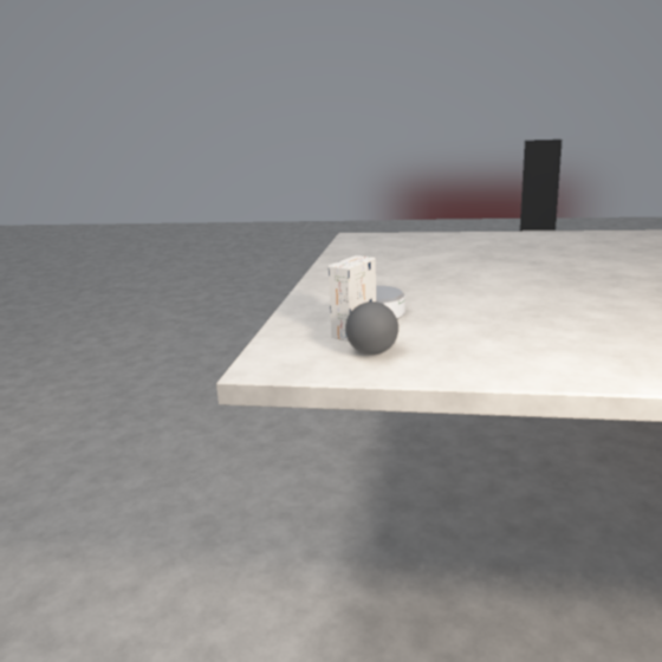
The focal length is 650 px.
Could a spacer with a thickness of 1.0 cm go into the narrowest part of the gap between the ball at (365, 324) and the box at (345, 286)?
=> yes
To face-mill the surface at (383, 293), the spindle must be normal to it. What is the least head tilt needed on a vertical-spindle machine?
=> 1 deg
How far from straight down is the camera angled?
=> 71 deg
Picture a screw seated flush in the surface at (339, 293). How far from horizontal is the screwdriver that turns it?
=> 0 deg
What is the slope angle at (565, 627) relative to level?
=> 0 deg
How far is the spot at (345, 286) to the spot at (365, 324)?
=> 8.2 cm
